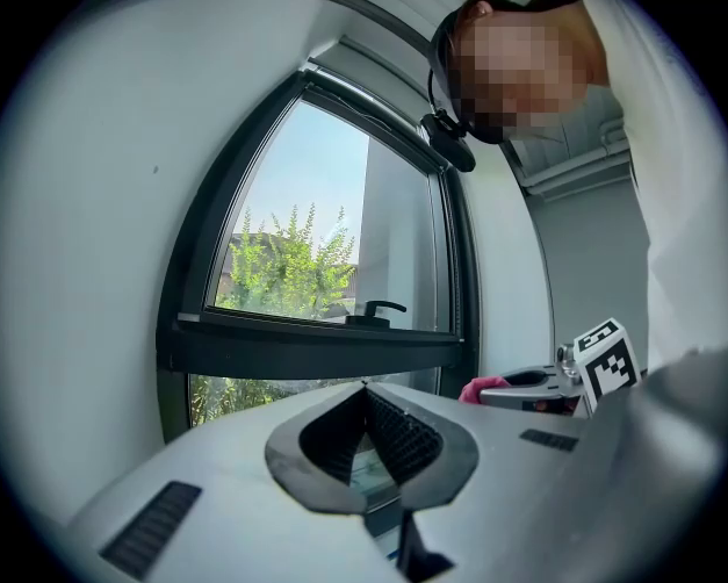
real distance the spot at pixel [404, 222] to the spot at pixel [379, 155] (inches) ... 12.1
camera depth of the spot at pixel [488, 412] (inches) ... 2.3
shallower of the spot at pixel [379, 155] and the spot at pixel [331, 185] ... spot at pixel [331, 185]
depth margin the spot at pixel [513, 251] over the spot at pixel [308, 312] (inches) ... 3.2
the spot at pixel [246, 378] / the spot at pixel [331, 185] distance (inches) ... 20.2
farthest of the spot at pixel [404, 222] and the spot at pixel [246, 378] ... spot at pixel [404, 222]
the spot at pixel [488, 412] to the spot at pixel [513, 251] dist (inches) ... 24.8
